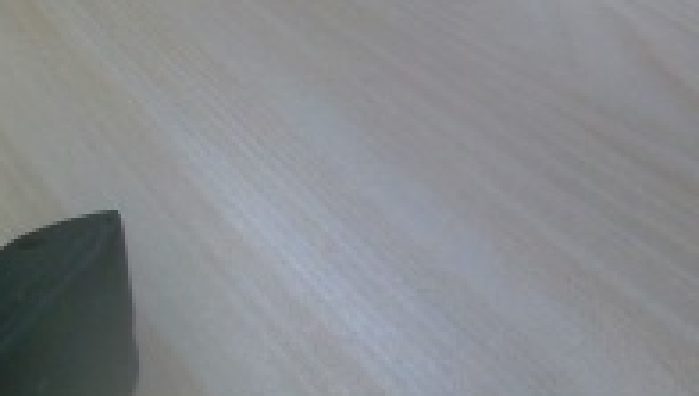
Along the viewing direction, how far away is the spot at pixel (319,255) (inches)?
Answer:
7.2 in
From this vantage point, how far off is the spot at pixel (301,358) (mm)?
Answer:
170 mm
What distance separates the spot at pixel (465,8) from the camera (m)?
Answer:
0.224 m
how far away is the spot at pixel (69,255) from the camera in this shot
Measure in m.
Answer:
0.082 m
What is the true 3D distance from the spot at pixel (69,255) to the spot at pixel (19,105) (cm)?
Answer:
16.3 cm
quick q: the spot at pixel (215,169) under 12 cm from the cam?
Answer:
no
